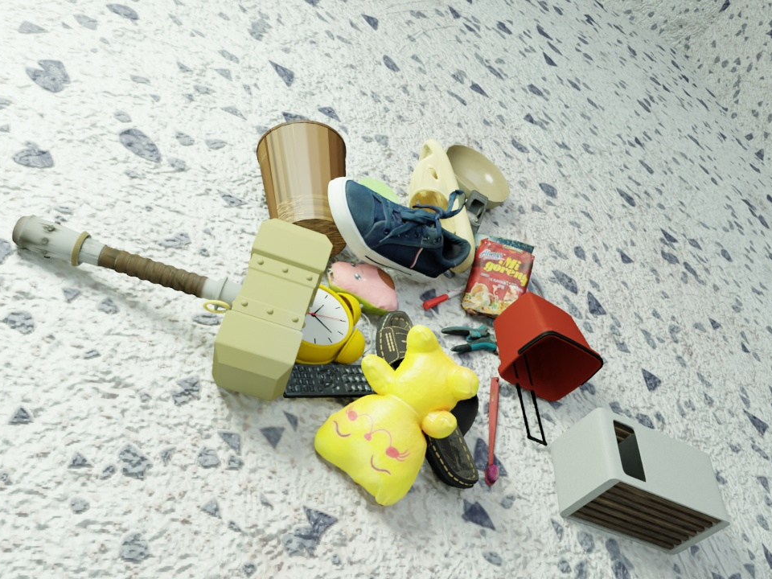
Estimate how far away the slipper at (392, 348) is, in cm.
97.5
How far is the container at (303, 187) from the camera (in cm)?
105.7
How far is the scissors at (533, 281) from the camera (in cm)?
137.9
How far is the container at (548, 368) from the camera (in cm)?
112.6
